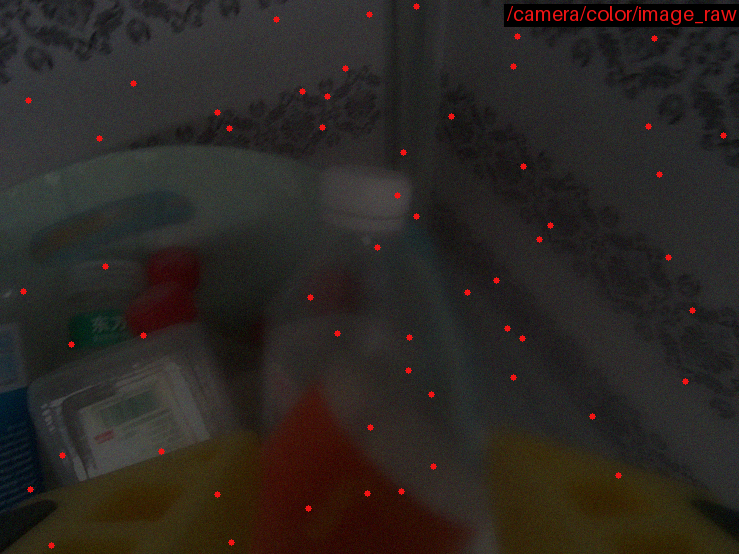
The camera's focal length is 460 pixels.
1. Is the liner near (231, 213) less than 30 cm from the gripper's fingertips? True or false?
true
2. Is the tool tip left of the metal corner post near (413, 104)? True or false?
true
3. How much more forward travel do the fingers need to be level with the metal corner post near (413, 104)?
~35.7 cm
